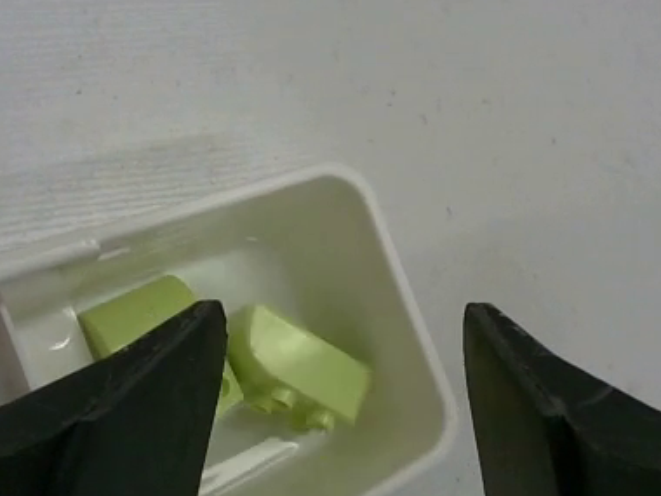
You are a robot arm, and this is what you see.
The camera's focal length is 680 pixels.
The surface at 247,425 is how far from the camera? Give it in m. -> roughly 0.241 m
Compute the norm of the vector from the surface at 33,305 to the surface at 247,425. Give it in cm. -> roughly 8.3 cm
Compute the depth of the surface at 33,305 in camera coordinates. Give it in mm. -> roughly 202 mm
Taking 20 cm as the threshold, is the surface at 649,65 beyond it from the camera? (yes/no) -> yes
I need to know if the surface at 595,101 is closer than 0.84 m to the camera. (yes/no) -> yes
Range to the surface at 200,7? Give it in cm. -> roughly 26.9 cm
